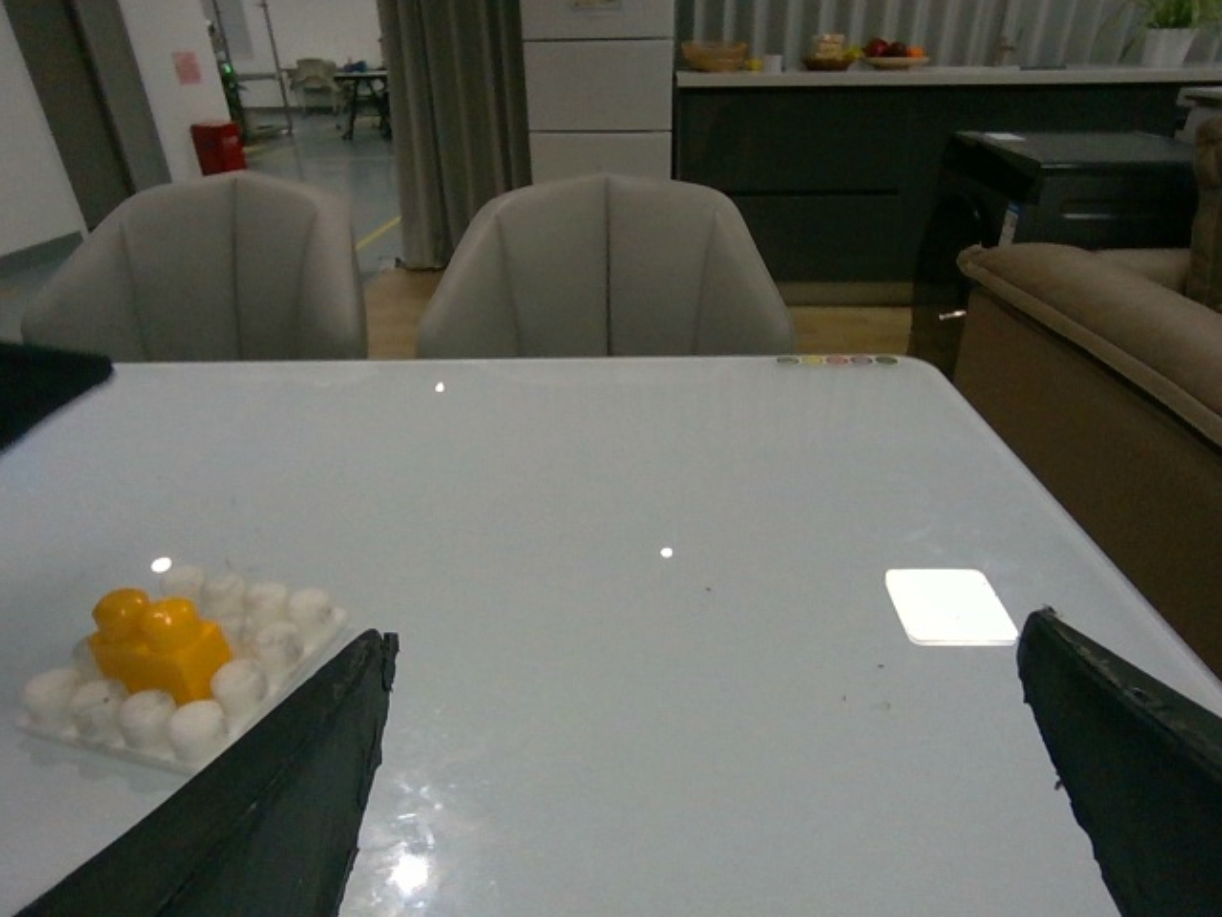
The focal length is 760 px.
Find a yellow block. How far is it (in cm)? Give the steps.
Position in the image: (157, 640)
Edge pixels: (93, 632), (228, 659)
Span in pixels = sqrt((228 - 93)^2 + (659 - 632)^2) = 138 px
Real span: about 7.3 cm
Depth = focal length * real span / span in pixels = 760 * 7.3 / 138 = 40.2 cm
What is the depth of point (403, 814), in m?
0.377
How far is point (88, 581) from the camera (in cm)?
54.3
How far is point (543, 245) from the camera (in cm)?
99.1
